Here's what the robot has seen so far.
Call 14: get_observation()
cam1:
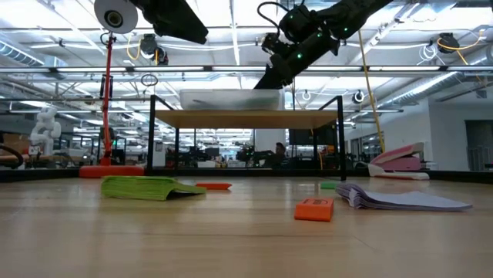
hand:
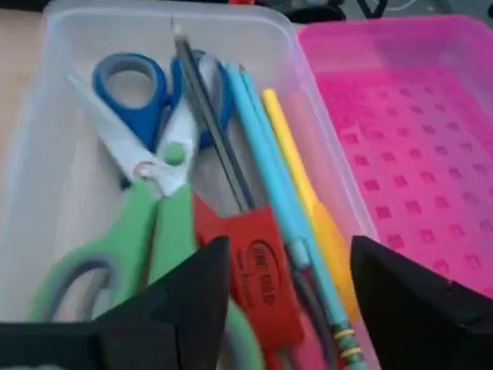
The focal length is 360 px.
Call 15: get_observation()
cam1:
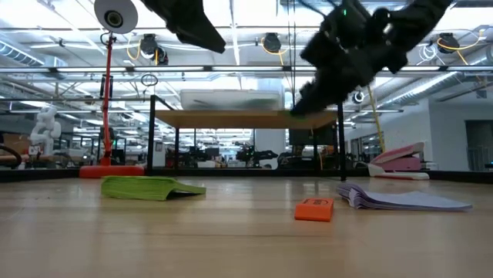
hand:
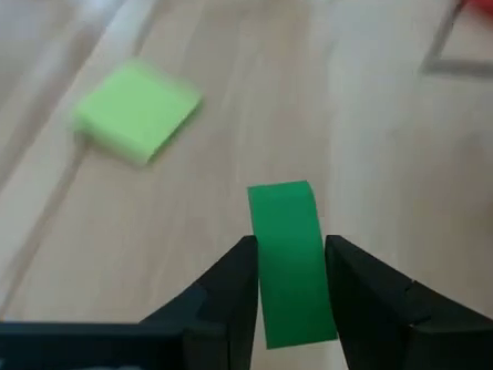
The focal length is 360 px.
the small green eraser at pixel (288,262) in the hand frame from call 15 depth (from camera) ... 4 inches.
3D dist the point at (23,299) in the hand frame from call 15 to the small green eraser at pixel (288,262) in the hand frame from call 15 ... 7 inches.
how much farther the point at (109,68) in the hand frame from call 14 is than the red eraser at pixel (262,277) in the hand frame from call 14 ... 2 inches.
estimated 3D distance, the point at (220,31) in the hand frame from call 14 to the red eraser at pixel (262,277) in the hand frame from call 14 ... 6 inches.
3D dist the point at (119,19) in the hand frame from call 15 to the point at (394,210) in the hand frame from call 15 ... 14 inches.
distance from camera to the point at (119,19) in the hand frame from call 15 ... 16 inches.
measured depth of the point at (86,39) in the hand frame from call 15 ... 15 inches.
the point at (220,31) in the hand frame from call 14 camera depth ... 8 inches.
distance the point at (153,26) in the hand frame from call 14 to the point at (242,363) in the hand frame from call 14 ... 7 inches.
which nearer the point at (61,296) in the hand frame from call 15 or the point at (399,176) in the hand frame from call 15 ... The point at (61,296) in the hand frame from call 15.
